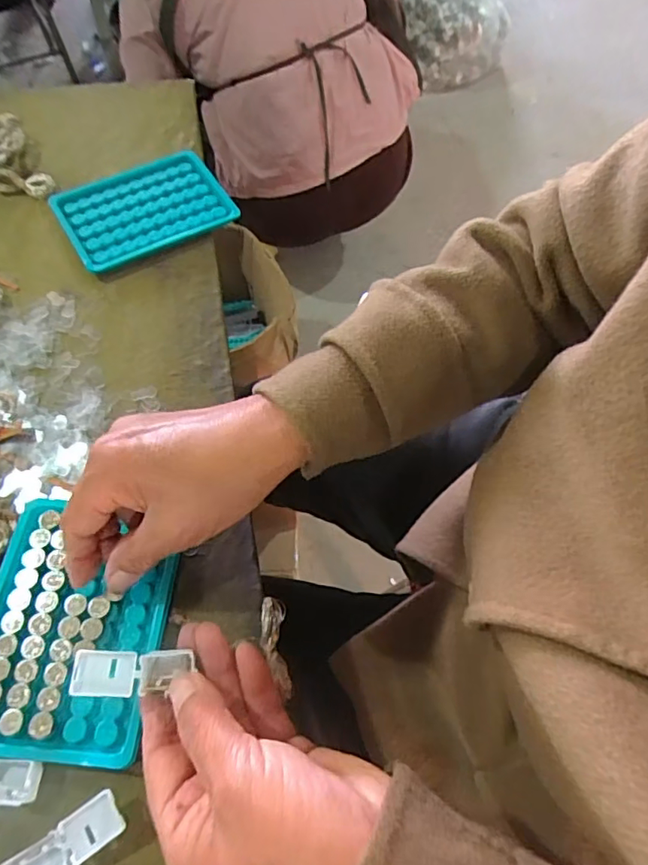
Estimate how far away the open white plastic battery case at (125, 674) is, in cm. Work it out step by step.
Endpoints: (72, 670), (196, 670)
Real span ~ 5.8 cm
Span in the image = 196 - 72 = 124 px
Focal length ~ 540 px
Distance from the camera = focal length * real span / span in the image = 540 * 5.8 / 124 = 25.3 cm
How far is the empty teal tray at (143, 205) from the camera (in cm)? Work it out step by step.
Endpoints: (69, 241), (218, 183)
Real span ~ 13.2 cm
Span in the image = sqrt((218 - 69)**2 + (241 - 183)**2) = 160 px
Distance from the camera = focal length * real span / span in the image = 540 * 13.2 / 160 = 44.5 cm
